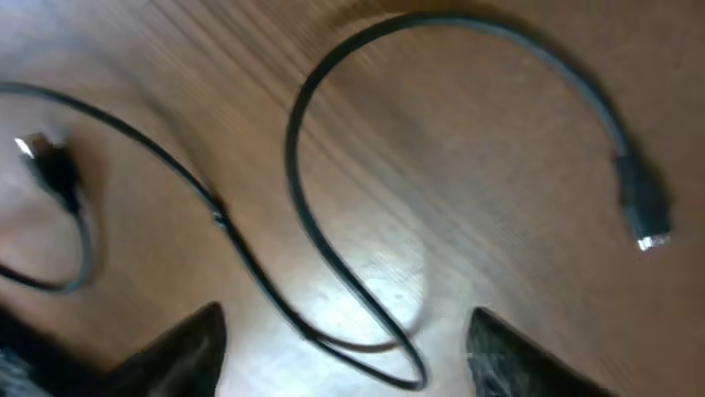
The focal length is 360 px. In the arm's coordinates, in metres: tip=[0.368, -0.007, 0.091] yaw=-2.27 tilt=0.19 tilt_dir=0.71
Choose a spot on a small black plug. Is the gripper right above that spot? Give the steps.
Small black plug: at (47, 158)
Where the gripper would land: (387, 189)
Error right in the picture: about -0.208 m
Error up in the picture: about 0.005 m
Picture right, in the arm's axes = (cos(yaw), sin(yaw)) = (cos(-2.27), sin(-2.27)) = (-0.644, -0.765)
Picture up, in the arm's axes = (-sin(yaw), cos(yaw)) = (0.765, -0.644)
Move = error right * picture right + error up * picture up = -0.208 * (-0.644, -0.765) + 0.005 * (0.765, -0.644) = (0.138, 0.156) m
New position = tip + move = (0.368, -0.007) + (0.138, 0.156) = (0.506, 0.149) m
Length of the move = sqrt(0.138^2 + 0.156^2) = 0.208 m
Lined up (within 0.02 m)? 0.208 >= 0.02, so no
